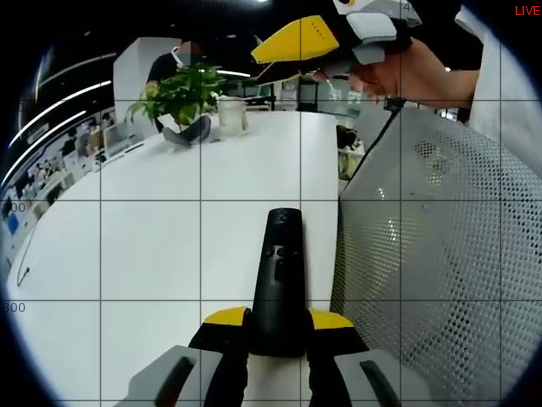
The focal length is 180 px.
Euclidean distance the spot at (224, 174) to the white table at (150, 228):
16.8cm.
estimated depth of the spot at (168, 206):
24.8cm.
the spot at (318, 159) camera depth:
38.0cm.
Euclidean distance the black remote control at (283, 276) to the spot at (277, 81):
19.0cm.
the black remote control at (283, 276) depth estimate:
11.9cm.
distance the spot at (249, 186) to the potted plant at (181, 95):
47.4cm.
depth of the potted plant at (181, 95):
47.5cm.
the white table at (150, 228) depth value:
20.4cm.
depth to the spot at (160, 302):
12.1cm.
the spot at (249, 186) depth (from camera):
28.0cm.
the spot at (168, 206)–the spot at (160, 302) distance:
16.3cm.
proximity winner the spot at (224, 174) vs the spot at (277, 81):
The spot at (277, 81).
